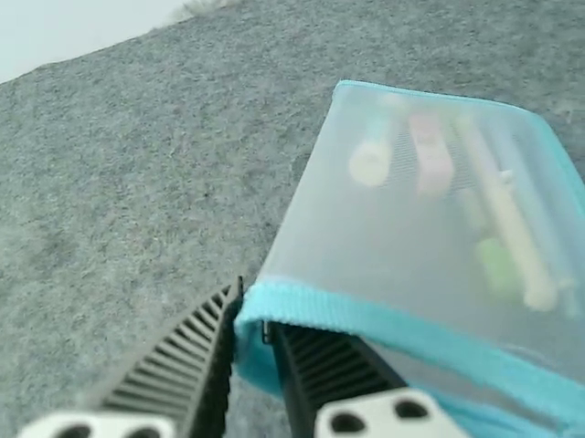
As seen in the photo, which lies farther from the camera: the spot at (x=62, y=287) or the spot at (x=239, y=71)?
The spot at (x=239, y=71).
So how far away from us is the spot at (x=361, y=324) in this picture? Use centimetres.
10.0 cm.
Between the spot at (x=62, y=287) and the spot at (x=361, y=324), what's the distance? Use centimetres.
18.3 cm.
How far into the scene is the spot at (x=115, y=250), counting from the camera? Use centimetres.
22.7 cm.
the depth at the spot at (x=399, y=89)? Use centimetres.
24.1 cm.
